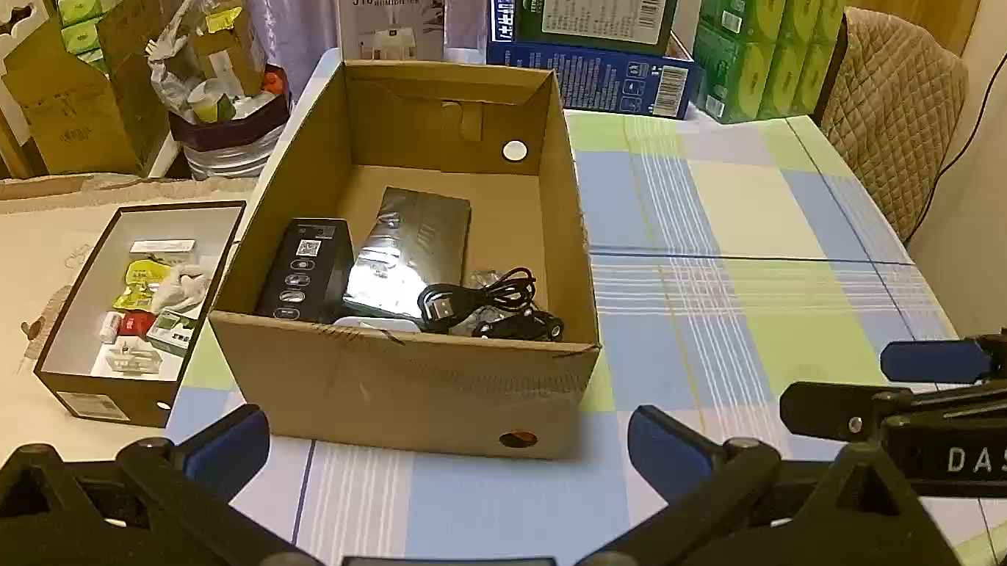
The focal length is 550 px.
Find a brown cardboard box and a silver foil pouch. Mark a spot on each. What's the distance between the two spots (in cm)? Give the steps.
Brown cardboard box: at (433, 128), depth ≈ 55.7 cm
Silver foil pouch: at (413, 247), depth ≈ 43.2 cm
Difference in the image plane ≈ 13.2 cm
Depth difference = 55.7 - 43.2 = 12.5 cm
Straight-line distance = √(difference in the image plane² + depth difference²) = √(13.2² + 12.5²) = 18.2 cm
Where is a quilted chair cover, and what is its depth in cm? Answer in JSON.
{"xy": [898, 95], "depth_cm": 73.5}
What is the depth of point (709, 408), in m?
0.392
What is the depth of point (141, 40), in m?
1.077
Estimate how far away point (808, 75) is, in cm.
68.9
